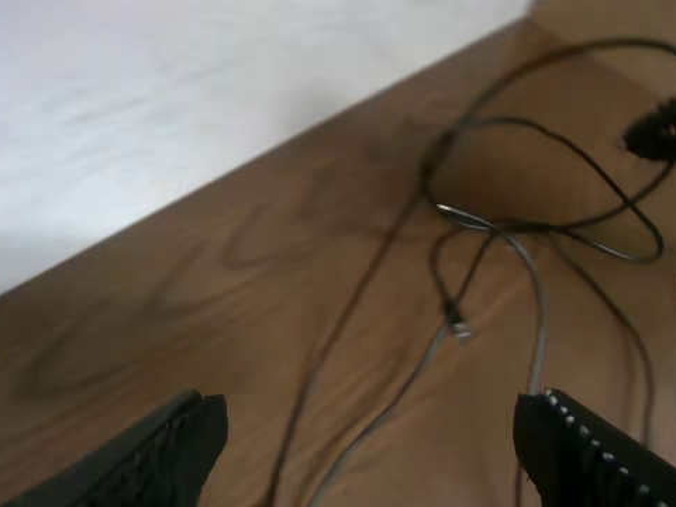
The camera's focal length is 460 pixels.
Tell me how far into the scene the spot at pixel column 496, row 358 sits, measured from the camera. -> Roughly 18.2 in.
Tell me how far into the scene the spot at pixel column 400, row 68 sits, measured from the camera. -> Roughly 27.5 in.
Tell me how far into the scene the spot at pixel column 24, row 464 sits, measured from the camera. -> Roughly 14.7 in.
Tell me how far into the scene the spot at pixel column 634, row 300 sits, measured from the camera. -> Roughly 20.5 in.
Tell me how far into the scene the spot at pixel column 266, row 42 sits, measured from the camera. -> Roughly 18.9 in.
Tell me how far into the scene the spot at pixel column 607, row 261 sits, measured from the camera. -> Roughly 21.8 in.
